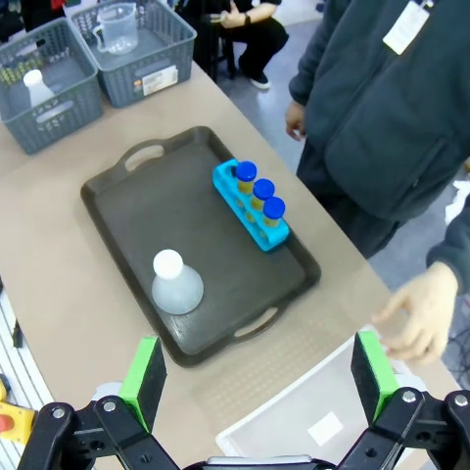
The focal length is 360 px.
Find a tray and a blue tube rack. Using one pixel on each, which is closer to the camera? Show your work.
Tray: at (151, 203), depth ≈ 63.6 cm
Blue tube rack: at (268, 237), depth ≈ 57.7 cm
Compare the depths: 57.7 < 63.6
Closer: blue tube rack
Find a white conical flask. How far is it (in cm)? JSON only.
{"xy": [177, 284], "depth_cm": 48.6}
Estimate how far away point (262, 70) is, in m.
1.919
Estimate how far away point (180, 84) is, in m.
0.768
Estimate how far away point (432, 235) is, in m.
1.776
